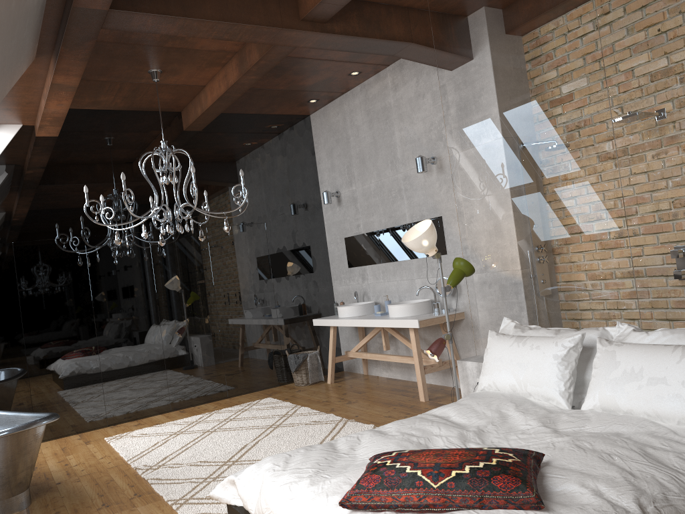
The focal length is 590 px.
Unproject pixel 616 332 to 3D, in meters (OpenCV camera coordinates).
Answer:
(1.55, 0.43, 3.36)

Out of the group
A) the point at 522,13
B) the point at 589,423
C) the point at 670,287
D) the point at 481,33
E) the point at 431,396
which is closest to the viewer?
the point at 589,423

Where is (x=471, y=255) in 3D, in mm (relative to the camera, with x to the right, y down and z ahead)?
(1001, -8, 4587)

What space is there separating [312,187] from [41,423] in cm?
462

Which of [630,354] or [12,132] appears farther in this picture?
[12,132]

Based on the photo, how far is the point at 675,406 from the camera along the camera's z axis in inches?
105

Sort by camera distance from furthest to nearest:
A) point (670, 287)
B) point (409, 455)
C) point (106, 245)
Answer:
point (106, 245) → point (670, 287) → point (409, 455)

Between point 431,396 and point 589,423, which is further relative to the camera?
point 431,396

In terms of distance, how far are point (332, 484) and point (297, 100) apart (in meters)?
5.38

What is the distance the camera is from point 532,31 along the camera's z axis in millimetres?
3897

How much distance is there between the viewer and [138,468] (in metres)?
4.47

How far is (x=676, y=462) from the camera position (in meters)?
2.32

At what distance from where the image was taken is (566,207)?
3810 millimetres

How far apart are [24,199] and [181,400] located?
2666 millimetres

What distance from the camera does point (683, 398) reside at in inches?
104

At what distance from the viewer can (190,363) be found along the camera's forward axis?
667 centimetres

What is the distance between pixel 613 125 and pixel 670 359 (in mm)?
1435

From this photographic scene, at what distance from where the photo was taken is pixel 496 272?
4.39m

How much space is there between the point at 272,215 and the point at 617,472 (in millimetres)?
5627

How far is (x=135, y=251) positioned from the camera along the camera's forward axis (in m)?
6.47

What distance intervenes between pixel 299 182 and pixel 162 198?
2512 millimetres

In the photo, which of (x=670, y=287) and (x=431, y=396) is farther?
(x=431, y=396)

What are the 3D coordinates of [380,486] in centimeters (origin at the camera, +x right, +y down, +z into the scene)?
(14, 85, 221)
